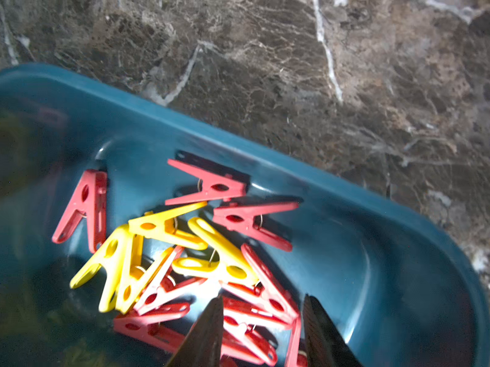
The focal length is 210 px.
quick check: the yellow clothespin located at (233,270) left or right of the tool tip Left
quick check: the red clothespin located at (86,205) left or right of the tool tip Left
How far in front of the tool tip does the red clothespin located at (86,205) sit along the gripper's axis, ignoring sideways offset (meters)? ~0.062 meters
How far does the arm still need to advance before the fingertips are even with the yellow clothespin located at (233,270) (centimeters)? ~3.7 centimeters
